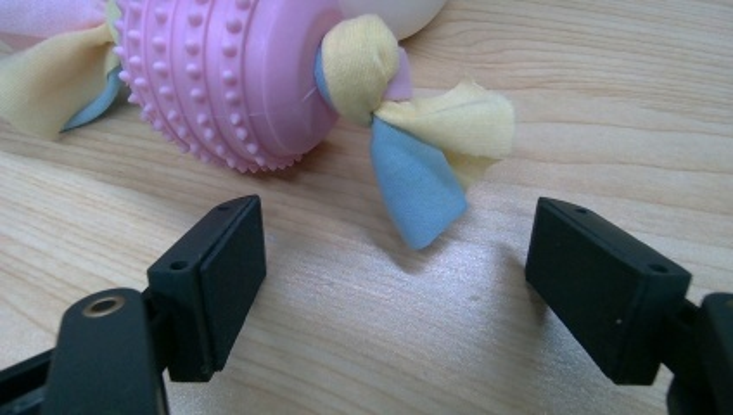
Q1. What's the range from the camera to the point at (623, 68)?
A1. Maybe 14.1 centimetres.

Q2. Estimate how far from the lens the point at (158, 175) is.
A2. Around 11.7 centimetres.

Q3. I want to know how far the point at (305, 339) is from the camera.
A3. Roughly 9.4 centimetres from the viewpoint.

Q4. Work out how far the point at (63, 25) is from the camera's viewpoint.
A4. That's 10.7 centimetres.

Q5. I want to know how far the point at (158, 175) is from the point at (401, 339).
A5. I get 8.8 centimetres.

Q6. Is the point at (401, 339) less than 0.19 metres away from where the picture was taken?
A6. yes

